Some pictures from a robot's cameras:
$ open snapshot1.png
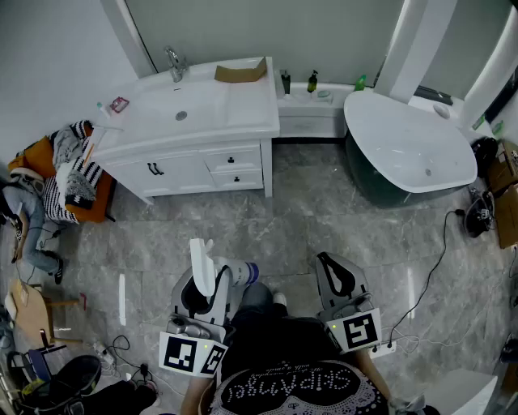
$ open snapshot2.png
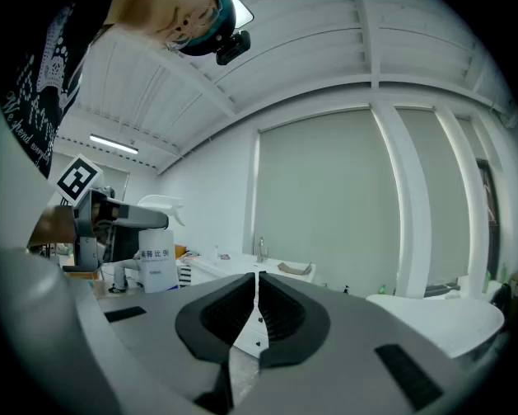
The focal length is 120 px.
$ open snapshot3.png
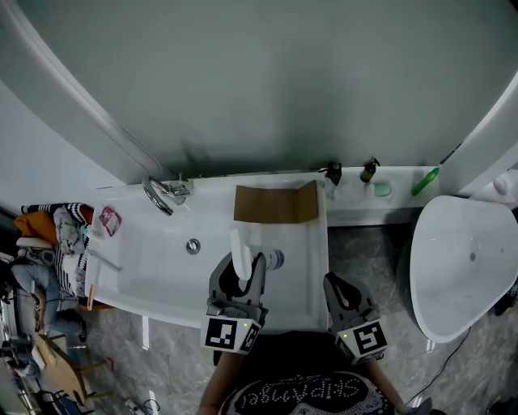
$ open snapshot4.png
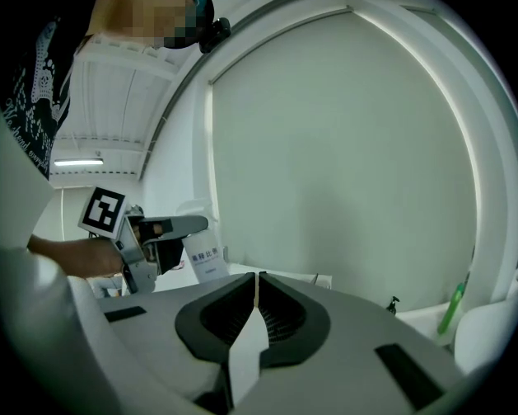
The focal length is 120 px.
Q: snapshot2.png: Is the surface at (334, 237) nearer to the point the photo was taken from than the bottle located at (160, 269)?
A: No
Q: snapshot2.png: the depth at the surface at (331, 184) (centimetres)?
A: 113 centimeters
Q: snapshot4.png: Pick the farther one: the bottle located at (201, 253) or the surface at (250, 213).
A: The surface at (250, 213)
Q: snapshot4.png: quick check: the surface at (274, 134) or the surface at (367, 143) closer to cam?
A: The surface at (367, 143)
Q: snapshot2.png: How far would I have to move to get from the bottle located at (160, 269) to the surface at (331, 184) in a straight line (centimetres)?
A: 136 centimeters
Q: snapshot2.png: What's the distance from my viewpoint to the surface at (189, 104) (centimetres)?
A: 144 centimeters
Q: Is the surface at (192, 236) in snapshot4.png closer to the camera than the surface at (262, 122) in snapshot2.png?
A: Yes
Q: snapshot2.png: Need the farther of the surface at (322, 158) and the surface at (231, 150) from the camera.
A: The surface at (231, 150)
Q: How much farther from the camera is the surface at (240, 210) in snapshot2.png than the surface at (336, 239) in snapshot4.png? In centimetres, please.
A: 95 centimeters
